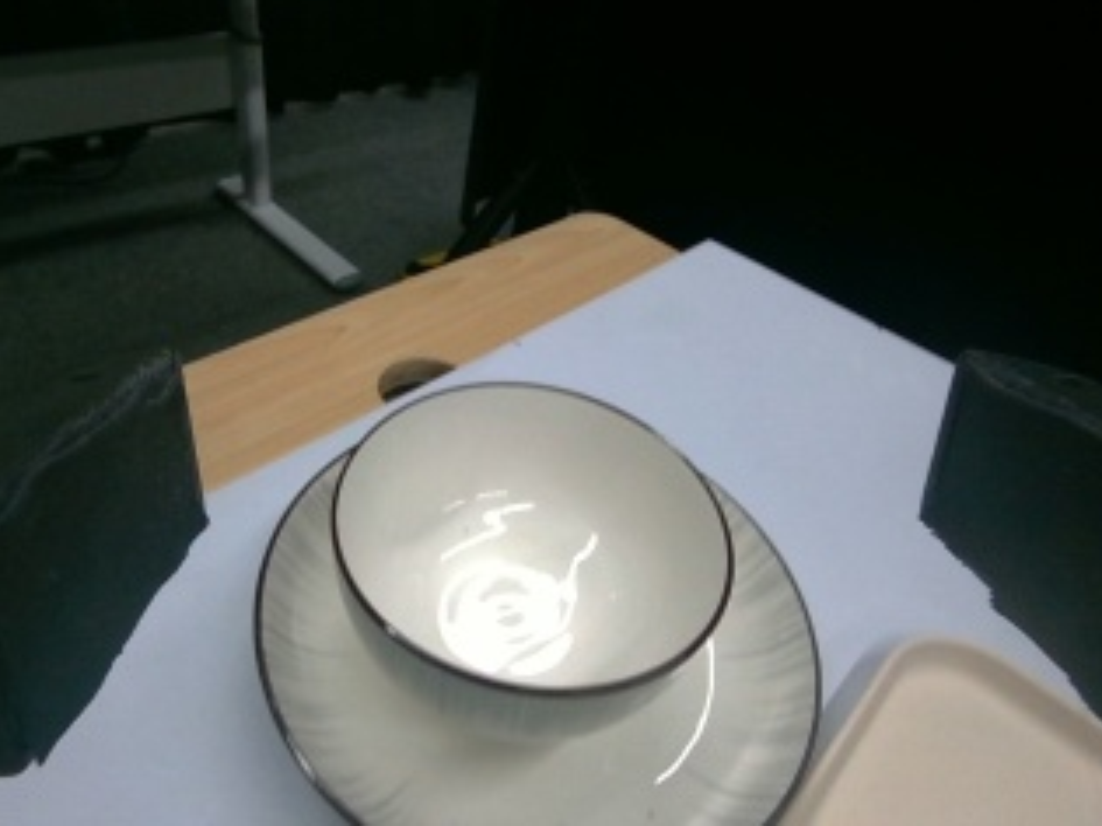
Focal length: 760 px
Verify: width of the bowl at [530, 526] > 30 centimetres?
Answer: No.
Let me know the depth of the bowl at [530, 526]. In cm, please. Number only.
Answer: 27.3
